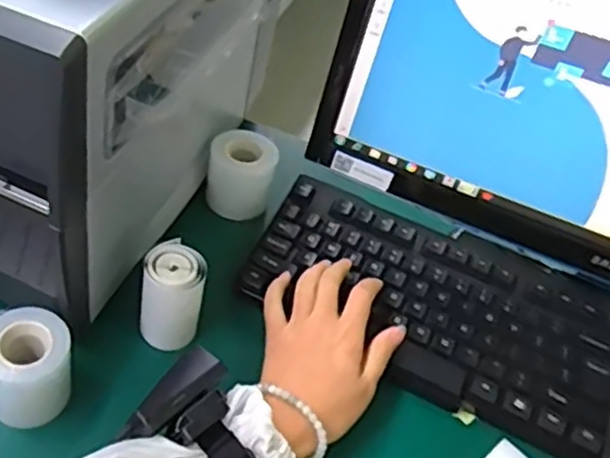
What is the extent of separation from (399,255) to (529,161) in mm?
130

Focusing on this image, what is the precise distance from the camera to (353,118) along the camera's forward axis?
1.885 feet

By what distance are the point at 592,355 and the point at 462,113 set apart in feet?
0.70

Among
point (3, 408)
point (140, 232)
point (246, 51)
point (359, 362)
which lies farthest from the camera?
point (246, 51)

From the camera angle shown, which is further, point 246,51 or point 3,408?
point 246,51

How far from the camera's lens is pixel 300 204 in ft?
2.06

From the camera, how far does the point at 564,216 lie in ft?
1.84

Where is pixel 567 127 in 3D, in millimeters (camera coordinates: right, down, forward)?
(183, -74, 523)

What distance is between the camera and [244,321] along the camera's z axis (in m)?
0.57

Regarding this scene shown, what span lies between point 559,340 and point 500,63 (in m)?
0.23

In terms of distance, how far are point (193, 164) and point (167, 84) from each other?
0.16 metres

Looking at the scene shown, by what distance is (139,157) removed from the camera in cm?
48.3

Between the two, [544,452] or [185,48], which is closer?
[185,48]

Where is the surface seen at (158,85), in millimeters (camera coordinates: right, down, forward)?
(-103, -101, 459)

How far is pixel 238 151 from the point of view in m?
0.64

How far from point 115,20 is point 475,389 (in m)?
0.38

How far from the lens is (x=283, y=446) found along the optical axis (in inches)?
17.73

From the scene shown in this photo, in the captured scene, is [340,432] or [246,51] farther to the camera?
[246,51]

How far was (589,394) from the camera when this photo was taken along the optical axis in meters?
0.57

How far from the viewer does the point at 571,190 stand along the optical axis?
54.9 centimetres

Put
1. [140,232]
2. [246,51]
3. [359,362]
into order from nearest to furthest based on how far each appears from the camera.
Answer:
[359,362], [140,232], [246,51]

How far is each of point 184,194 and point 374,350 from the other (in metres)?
0.22

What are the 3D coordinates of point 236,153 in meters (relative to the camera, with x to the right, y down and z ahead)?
(-0.066, -0.072, 0.640)
